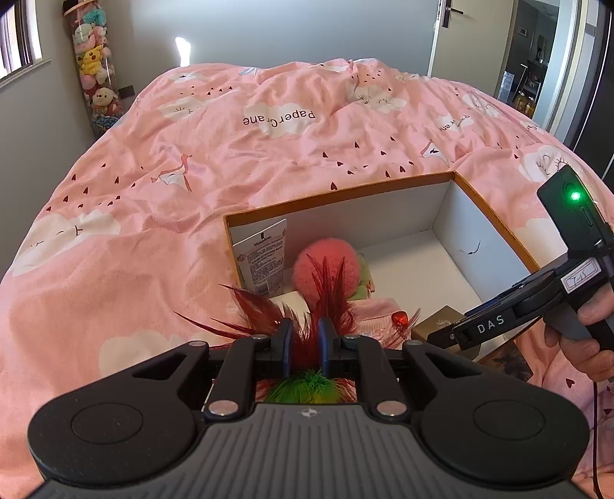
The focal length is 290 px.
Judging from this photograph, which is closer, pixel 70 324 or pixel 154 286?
pixel 70 324

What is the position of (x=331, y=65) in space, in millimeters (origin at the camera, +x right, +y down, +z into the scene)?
(95, -760, 956)

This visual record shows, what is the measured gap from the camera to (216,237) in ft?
1.118

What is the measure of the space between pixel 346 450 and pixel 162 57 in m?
2.285

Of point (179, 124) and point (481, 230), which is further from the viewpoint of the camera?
point (179, 124)

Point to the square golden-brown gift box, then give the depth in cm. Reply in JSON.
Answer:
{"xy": [438, 324], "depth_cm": 26.4}

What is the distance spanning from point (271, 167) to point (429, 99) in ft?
2.349

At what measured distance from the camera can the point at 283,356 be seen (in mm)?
99

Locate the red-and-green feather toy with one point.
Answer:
(307, 349)

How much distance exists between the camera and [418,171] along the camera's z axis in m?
0.498

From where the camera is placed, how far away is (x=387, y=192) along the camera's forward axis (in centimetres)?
32.3

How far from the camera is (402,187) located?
0.325 metres

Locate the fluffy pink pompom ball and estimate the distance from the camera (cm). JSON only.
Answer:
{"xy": [326, 265], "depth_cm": 29.8}

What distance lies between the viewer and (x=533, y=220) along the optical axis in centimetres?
33.9

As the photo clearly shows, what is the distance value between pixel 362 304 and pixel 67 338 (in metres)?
0.303

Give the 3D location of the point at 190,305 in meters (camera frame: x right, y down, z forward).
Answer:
(-0.121, 0.051, 0.274)

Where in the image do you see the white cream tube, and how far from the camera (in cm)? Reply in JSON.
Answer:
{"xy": [263, 261], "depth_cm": 28.5}

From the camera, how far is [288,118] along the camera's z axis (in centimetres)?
60.5

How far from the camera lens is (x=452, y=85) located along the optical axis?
3.294 ft

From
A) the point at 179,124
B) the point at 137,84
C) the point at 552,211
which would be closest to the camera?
the point at 552,211

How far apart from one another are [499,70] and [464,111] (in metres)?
1.881
